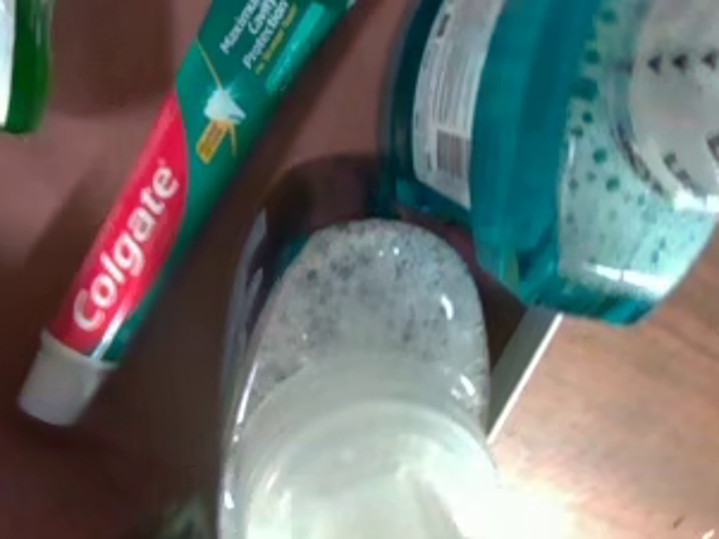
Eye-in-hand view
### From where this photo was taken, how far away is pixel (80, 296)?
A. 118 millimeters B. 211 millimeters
B

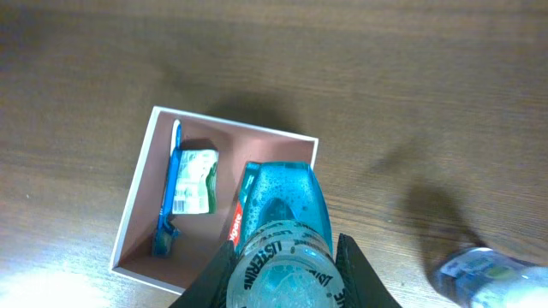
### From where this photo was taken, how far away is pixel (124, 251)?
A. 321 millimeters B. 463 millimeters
A

